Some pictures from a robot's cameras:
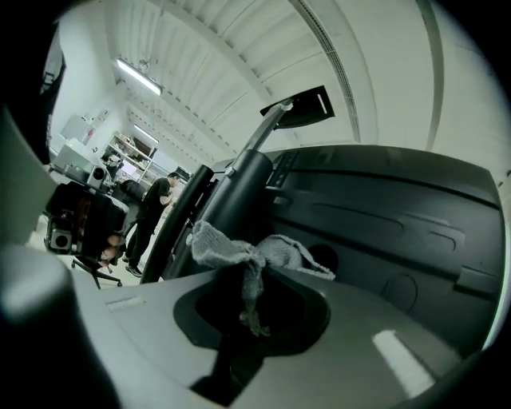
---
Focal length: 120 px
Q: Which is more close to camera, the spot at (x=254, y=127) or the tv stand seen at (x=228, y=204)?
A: Measured from the camera, the closer of the spot at (x=254, y=127) and the tv stand seen at (x=228, y=204) is the tv stand seen at (x=228, y=204).
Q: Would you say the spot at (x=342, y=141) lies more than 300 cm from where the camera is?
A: no
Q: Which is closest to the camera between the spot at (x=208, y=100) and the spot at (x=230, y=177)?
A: Of the spot at (x=208, y=100) and the spot at (x=230, y=177), the lower depth value goes to the spot at (x=230, y=177).
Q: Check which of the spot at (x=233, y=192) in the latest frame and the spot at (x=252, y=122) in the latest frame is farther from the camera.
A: Checking the spot at (x=233, y=192) in the latest frame against the spot at (x=252, y=122) in the latest frame, the farther from the camera turns out to be the spot at (x=252, y=122) in the latest frame.
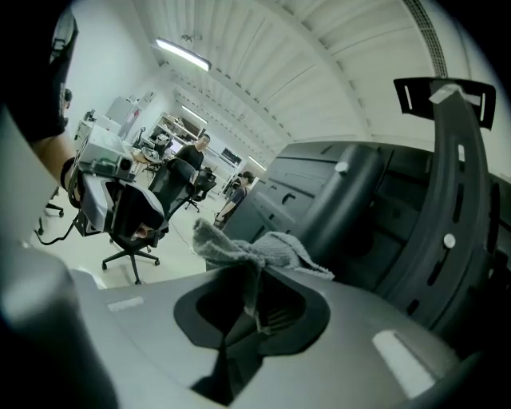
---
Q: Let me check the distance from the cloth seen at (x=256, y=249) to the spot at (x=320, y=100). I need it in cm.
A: The 3D distance between the cloth seen at (x=256, y=249) and the spot at (x=320, y=100) comes to 198.6 cm.
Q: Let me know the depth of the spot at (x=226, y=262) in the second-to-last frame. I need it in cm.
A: By my estimate, the spot at (x=226, y=262) in the second-to-last frame is 8.3 cm from the camera.
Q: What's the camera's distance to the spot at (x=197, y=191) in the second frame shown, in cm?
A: Seen from the camera, the spot at (x=197, y=191) in the second frame shown lies at a depth of 287.8 cm.
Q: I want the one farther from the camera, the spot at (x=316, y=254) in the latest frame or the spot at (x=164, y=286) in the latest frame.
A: Comparing the spot at (x=316, y=254) in the latest frame with the spot at (x=164, y=286) in the latest frame, the object at greater depth is the spot at (x=316, y=254) in the latest frame.
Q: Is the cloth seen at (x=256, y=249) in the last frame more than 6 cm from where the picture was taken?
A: yes
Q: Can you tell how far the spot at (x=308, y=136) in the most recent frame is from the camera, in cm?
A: The range from the camera to the spot at (x=308, y=136) in the most recent frame is 210.3 cm.
